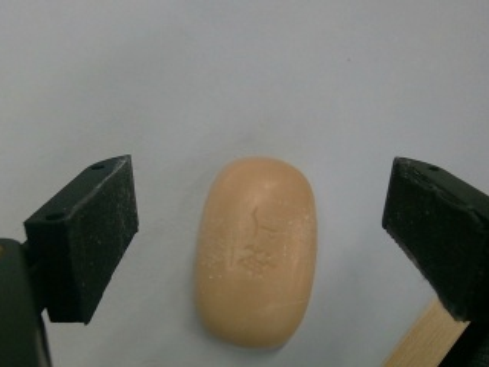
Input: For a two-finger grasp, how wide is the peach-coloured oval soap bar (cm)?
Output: 5.5 centimeters
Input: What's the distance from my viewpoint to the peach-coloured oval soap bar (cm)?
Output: 14.9 centimeters
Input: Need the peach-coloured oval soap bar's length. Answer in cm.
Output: 8.8 centimeters
